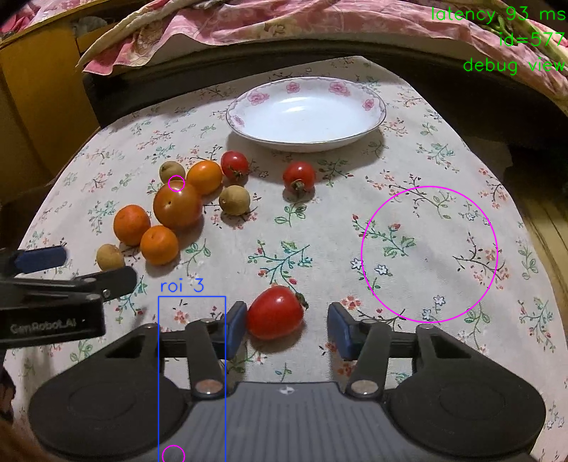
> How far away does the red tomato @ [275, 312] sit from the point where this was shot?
13.2 cm
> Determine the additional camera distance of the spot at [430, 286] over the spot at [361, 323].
7.1 cm
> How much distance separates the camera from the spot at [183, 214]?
19.5 cm
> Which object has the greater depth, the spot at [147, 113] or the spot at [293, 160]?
The spot at [147, 113]
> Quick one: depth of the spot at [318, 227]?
20.9 cm
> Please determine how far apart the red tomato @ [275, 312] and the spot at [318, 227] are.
9.6 cm
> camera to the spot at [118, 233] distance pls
19.8 cm
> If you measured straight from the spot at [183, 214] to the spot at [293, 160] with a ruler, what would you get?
12.6 cm
